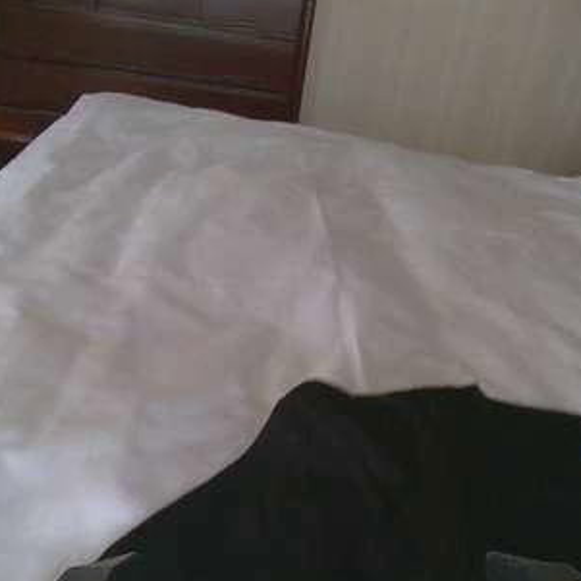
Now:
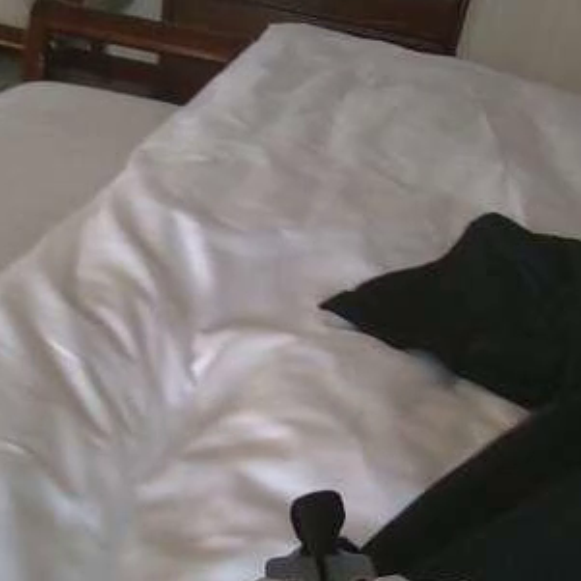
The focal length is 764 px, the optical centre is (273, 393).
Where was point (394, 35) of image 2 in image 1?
[236, 89]
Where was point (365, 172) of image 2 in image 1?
[156, 308]
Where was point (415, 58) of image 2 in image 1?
[242, 127]
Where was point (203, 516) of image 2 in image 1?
out of view
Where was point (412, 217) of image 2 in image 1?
[209, 379]
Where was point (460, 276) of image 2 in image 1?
[263, 499]
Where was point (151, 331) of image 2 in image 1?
out of view
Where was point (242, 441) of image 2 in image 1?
out of view
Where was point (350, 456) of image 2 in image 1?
out of view
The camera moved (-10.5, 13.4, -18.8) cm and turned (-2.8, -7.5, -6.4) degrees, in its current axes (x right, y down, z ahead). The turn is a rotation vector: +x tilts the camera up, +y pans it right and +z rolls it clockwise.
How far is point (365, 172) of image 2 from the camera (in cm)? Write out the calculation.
Match in image 1: (156, 308)
Lens distortion: small
With the camera's turn undone = (156, 308) rotated by (2.8, 7.5, 6.4) degrees = (268, 264)
Parallax in x = 268 - 365 = -97 px
Pixels from centre = 268 - 273 = -5 px
Depth = (focal length * move right - pixels from centre * move ahead) / parallax = (764 * (-10.5) - (-5) * (-18.8)) / (-97) = (-8022 - 94) / (-97) = -8116 / (-97) = 83.7 cm
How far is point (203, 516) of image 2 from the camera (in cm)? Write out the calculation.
Match in image 1: out of view, so can't triangulate
Depth by eye ~ 37.6 cm
